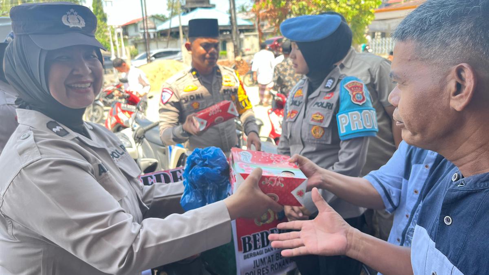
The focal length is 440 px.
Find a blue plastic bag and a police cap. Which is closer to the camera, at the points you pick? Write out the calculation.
Blue plastic bag: at (205, 178), depth: about 126.6 cm
Police cap: at (310, 27), depth: about 171.0 cm
Comparison: 126.6 < 171.0
Closer to the camera: blue plastic bag
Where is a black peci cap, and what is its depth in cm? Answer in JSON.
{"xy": [203, 28], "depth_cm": 229.1}
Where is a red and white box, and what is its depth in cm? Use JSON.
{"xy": [272, 175], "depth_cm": 118.6}
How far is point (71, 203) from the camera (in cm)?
103.0
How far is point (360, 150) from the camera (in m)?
1.58
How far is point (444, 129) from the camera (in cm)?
94.1
